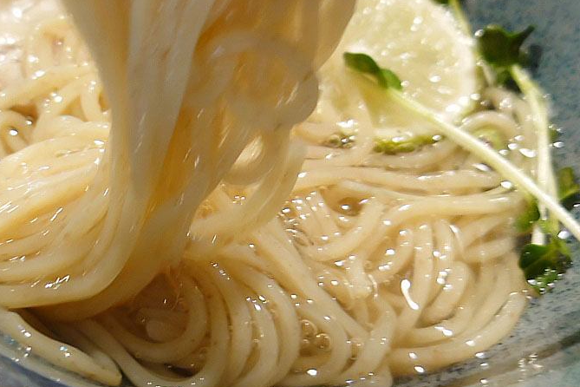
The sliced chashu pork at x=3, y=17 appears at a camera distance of 30.6 centimetres.
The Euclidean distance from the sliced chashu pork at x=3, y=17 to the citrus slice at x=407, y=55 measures 10.1 centimetres.
